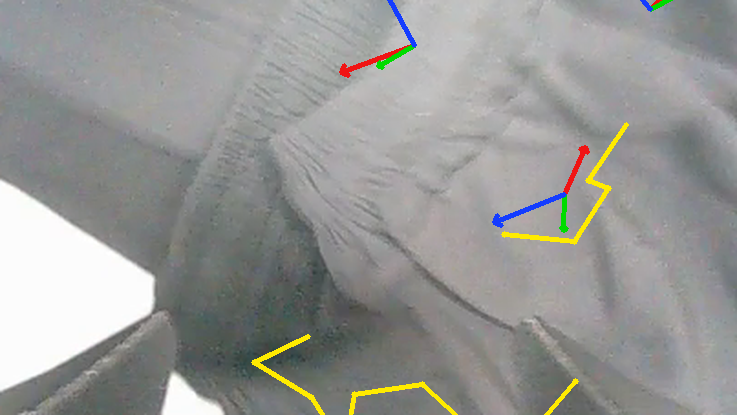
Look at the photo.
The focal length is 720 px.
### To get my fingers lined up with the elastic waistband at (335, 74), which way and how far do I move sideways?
left: 0.005 metres

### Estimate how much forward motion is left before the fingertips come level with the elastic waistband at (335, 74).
about 0.096 metres

